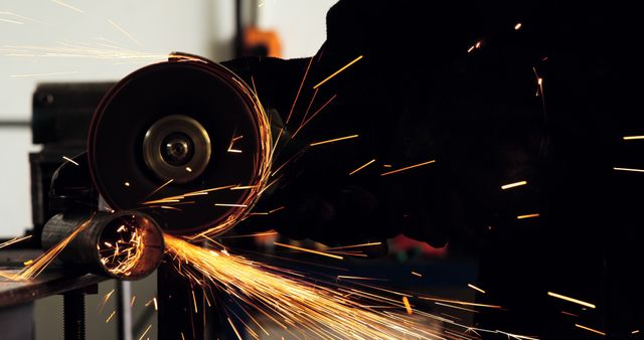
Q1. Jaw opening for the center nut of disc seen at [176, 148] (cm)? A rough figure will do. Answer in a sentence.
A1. For the center nut of disc seen at [176, 148], the width is 5 cm.

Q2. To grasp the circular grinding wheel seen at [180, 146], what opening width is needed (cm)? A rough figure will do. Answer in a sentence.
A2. The circular grinding wheel seen at [180, 146] has a width of 12 cm.

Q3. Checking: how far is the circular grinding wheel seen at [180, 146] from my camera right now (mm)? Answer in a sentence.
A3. Along the camera's viewing axis, the circular grinding wheel seen at [180, 146] is 625 mm out.

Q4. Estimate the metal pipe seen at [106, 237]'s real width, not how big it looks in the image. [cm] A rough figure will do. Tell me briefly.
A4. The metal pipe seen at [106, 237] is roughly 4 cm across.

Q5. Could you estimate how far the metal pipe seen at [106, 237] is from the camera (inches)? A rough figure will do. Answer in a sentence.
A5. From the viewpoint of this photo, the metal pipe seen at [106, 237] is 25 in away.

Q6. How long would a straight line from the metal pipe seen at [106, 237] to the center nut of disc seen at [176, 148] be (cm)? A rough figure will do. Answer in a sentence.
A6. The metal pipe seen at [106, 237] and the center nut of disc seen at [176, 148] sit about 8 cm from each other.

